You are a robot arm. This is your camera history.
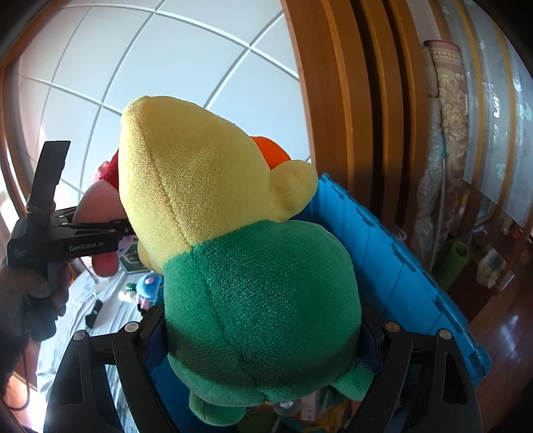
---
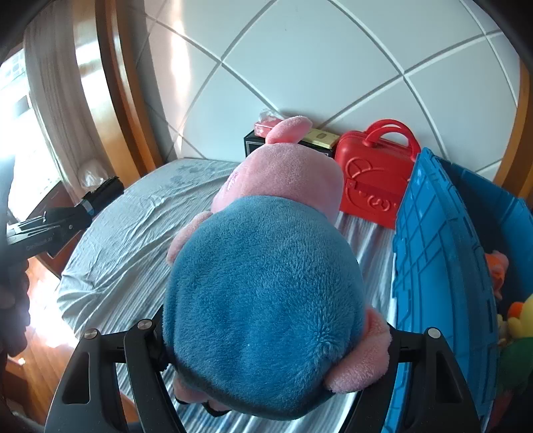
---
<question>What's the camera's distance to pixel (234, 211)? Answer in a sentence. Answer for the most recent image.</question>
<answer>Pixel (234, 211) appears at a camera distance of 9.1 cm.</answer>
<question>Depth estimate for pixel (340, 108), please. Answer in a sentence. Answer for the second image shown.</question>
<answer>Seen from the camera, pixel (340, 108) lies at a depth of 53.8 cm.</answer>
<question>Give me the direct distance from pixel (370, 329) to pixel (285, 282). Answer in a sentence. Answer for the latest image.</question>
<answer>The vector from pixel (370, 329) to pixel (285, 282) has a length of 4.1 cm.</answer>
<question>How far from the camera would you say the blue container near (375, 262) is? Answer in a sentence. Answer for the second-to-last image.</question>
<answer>The photo places the blue container near (375, 262) at a depth of 33.4 cm.</answer>
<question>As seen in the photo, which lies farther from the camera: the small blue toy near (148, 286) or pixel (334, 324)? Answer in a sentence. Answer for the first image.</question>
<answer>Of the pair the small blue toy near (148, 286) and pixel (334, 324), the one farther out is the small blue toy near (148, 286).</answer>
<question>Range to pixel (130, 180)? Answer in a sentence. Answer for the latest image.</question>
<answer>Relative to the camera, pixel (130, 180) sits at a depth of 104.5 cm.</answer>
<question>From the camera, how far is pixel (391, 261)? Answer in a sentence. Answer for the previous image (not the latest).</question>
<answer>Seen from the camera, pixel (391, 261) lies at a depth of 28.7 cm.</answer>
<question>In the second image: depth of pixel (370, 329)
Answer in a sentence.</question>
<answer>From where the picture was taken, pixel (370, 329) is about 6.5 cm away.</answer>
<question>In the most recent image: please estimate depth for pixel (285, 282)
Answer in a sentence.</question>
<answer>Measured from the camera, pixel (285, 282) is 6.7 cm away.</answer>
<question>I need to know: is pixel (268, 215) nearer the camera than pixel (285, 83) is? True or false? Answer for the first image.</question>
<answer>true</answer>
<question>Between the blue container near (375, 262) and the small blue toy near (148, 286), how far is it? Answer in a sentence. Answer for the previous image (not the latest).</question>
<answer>Taking depth into account, the small blue toy near (148, 286) and the blue container near (375, 262) are 64.6 cm apart.</answer>
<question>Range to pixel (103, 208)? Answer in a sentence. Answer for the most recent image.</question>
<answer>Pixel (103, 208) lies at roughly 21.9 cm from the camera.</answer>
